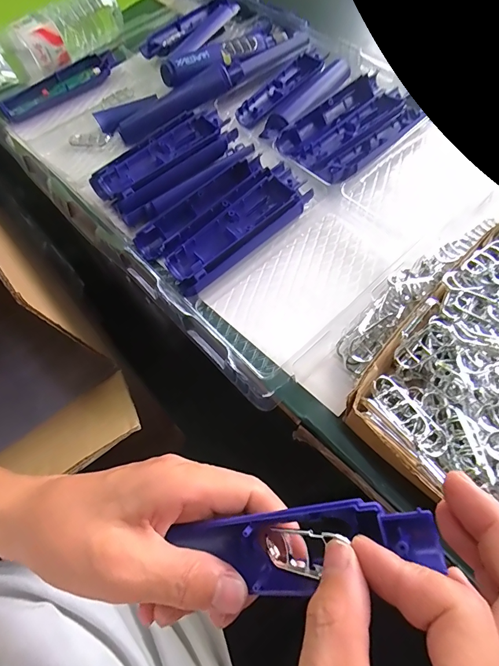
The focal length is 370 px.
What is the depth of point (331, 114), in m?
0.437
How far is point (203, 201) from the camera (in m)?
0.382
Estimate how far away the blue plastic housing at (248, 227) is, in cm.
37.4
